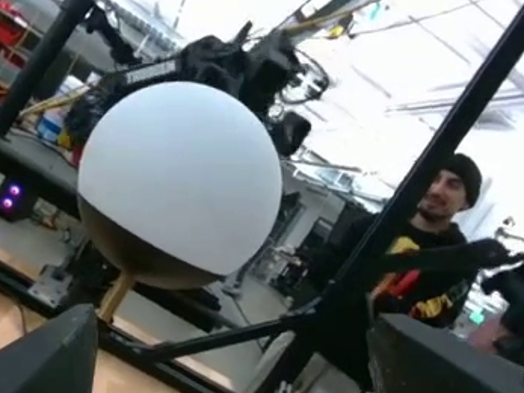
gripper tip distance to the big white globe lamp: 14.6 inches
